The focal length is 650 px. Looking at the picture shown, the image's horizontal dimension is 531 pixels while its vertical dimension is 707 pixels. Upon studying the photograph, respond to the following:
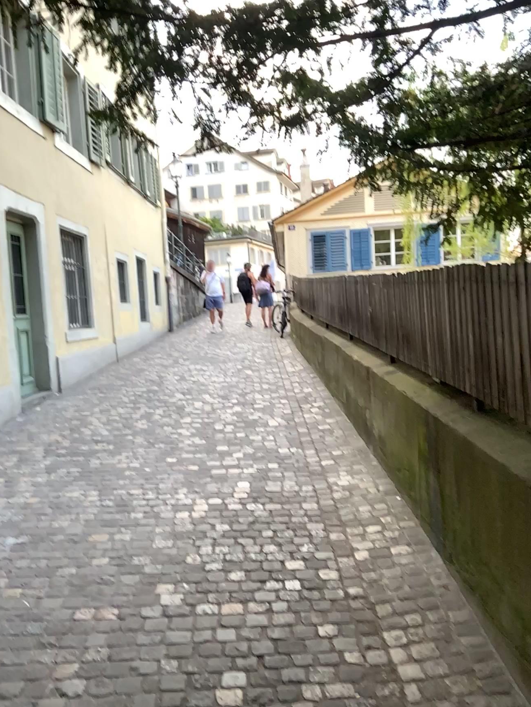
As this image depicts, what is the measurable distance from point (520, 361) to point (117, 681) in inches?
72.8

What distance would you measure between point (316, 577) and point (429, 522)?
700 mm

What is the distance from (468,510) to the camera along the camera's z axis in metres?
2.62

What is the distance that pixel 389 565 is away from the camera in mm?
3169

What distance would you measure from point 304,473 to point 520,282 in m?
2.69

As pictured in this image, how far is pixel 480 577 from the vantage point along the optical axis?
99.0 inches

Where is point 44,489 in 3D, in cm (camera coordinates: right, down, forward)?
(-151, 93, 445)

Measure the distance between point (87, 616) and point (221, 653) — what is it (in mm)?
661

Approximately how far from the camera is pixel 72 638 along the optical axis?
8.63 ft

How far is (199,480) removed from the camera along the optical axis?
4591mm

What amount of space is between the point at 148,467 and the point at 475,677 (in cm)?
311

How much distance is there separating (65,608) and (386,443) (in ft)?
7.78

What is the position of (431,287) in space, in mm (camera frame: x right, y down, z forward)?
(849, -333, 3329)

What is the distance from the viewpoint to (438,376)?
3.49 meters

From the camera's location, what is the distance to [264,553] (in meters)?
3.40

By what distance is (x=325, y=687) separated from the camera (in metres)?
2.30

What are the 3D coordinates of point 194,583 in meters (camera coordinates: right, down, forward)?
(-0.34, 1.10, 3.08)

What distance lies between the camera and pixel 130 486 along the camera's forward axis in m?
4.50
